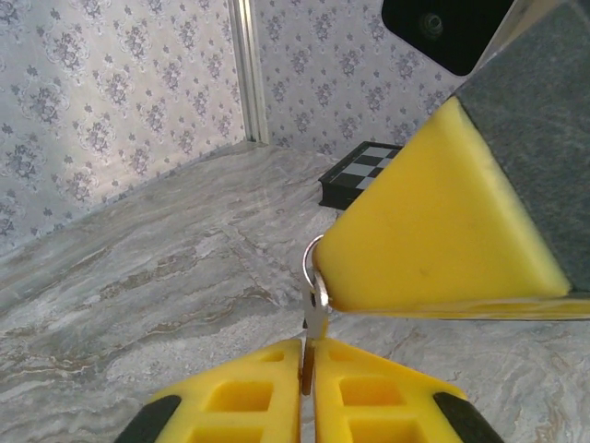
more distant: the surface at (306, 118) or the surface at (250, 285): the surface at (306, 118)
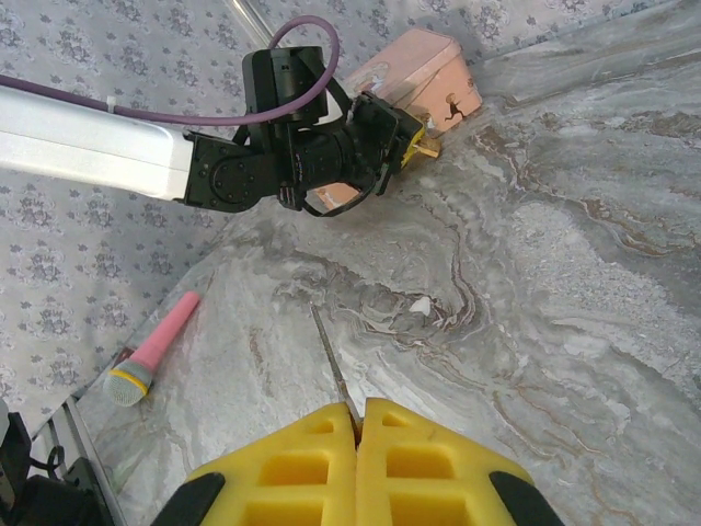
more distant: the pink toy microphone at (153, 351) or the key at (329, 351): the pink toy microphone
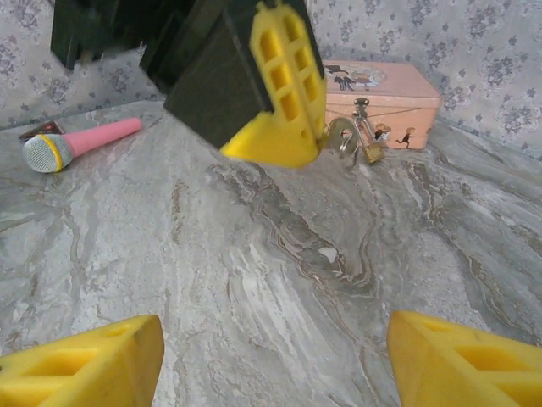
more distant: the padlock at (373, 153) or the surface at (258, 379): the padlock at (373, 153)
